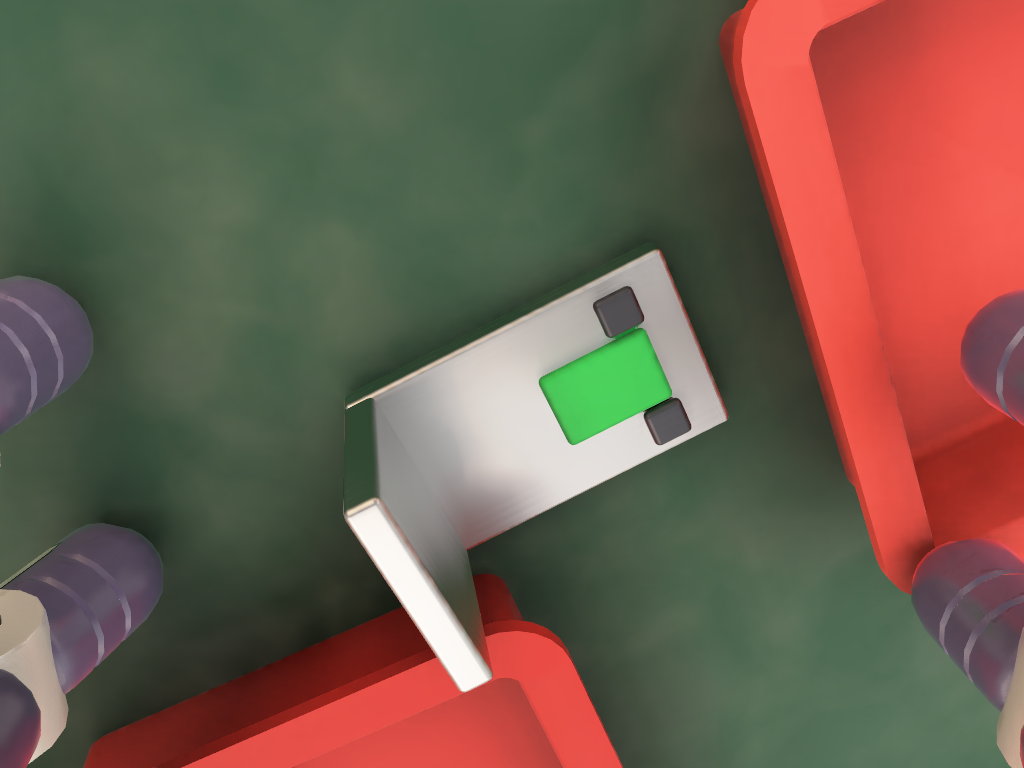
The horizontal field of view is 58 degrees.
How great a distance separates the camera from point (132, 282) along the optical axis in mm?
201

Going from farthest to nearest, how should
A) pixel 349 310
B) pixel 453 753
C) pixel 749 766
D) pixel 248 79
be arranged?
pixel 749 766
pixel 453 753
pixel 349 310
pixel 248 79

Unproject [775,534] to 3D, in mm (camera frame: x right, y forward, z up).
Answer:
(73, 255, -42)

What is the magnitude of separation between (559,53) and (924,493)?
143 mm

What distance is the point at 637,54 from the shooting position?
0.654ft

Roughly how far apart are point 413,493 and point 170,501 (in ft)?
0.214

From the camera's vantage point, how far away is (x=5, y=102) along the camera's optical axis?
0.183 meters

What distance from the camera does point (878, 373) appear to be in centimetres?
19.3

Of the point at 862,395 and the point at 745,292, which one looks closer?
the point at 862,395

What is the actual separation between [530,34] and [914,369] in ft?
0.428

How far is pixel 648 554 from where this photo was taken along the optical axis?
0.823ft

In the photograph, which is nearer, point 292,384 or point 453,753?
point 292,384

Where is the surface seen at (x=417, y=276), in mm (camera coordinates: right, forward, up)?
(-22, 210, 25)

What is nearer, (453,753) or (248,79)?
(248,79)

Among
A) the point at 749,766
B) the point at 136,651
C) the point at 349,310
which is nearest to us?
the point at 349,310

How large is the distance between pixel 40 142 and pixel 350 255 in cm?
6.6

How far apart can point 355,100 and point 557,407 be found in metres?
0.082

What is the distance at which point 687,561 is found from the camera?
0.833 ft

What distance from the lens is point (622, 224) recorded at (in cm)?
21.3

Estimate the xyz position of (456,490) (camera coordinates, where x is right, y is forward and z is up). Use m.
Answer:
(-0.014, 0.224, -0.026)

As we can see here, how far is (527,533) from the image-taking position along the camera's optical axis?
242 millimetres

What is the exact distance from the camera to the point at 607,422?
0.220m

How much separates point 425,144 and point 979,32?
127 mm
